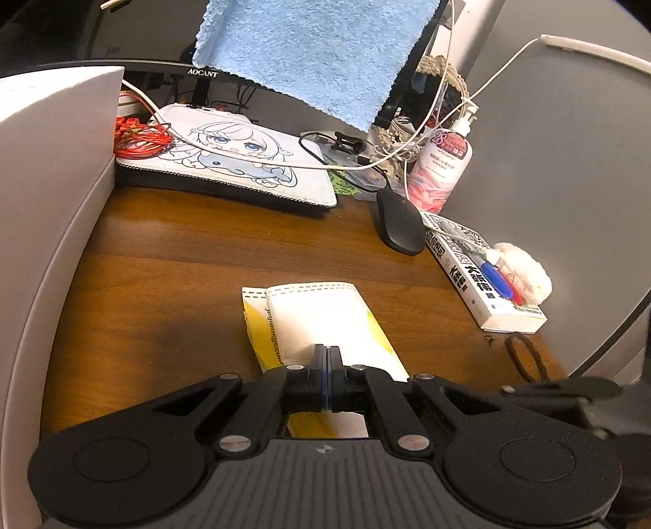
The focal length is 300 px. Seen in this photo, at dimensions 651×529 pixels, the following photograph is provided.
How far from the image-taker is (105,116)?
0.150 metres

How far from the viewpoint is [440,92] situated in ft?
1.399

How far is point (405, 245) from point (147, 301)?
25.9 centimetres

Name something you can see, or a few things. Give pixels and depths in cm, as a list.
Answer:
- black mouse [401, 222]: 33.4 cm
- folded shopping bag [322, 318]: 17.1 cm
- blue towel [309, 53]: 32.9 cm
- wooden desk [171, 261]: 19.1 cm
- book [477, 276]: 30.3 cm

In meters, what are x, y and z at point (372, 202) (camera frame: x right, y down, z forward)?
(0.065, -0.116, 0.411)

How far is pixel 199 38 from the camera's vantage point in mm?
230

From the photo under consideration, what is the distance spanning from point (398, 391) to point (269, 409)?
39 mm

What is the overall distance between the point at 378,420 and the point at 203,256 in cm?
17.6

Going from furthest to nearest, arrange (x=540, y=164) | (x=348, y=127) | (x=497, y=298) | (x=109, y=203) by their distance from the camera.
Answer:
(x=348, y=127) → (x=540, y=164) → (x=497, y=298) → (x=109, y=203)

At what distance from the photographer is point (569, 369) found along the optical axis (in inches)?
11.41

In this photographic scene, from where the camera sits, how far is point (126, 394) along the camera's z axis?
0.116 metres

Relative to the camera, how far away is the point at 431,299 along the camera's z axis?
280mm

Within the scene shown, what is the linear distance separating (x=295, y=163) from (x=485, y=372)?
0.285 meters

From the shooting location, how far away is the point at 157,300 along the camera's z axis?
16.4 cm

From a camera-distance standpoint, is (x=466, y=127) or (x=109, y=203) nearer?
(x=109, y=203)

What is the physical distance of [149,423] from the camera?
0.061m

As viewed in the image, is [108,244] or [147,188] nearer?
[108,244]

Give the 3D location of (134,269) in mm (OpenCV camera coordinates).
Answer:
(-126, -10, 171)
